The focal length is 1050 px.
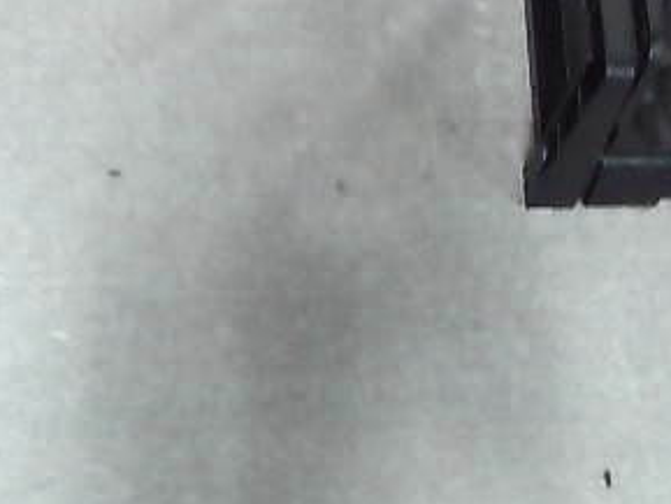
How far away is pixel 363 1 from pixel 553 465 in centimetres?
17.0

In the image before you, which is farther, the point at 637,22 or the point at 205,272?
the point at 205,272

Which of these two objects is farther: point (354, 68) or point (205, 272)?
point (354, 68)

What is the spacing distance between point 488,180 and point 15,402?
16.7cm

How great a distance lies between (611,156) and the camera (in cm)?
32.7

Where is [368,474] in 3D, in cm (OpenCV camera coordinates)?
(1.0, 6.7, 31.3)

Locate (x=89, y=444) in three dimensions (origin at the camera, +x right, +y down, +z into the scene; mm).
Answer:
(-74, 58, 310)

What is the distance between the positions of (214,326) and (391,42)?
4.61 inches

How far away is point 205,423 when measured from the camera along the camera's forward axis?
0.315 m

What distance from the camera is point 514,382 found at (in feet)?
1.072

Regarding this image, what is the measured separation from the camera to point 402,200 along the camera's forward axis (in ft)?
1.140

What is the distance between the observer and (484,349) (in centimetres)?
33.0

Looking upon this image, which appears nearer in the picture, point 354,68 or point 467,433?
point 467,433

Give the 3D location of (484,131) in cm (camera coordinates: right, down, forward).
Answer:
(4.9, -4.0, 35.9)

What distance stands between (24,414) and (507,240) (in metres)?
0.161

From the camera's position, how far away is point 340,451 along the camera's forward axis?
315mm

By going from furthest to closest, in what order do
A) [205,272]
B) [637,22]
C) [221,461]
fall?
[205,272] → [221,461] → [637,22]

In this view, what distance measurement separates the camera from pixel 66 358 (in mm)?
319

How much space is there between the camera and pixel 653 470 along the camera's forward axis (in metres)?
0.320

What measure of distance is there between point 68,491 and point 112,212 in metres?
0.090

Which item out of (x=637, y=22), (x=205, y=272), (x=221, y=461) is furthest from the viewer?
(x=205, y=272)

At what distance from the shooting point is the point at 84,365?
319mm

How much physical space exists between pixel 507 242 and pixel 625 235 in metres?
0.039
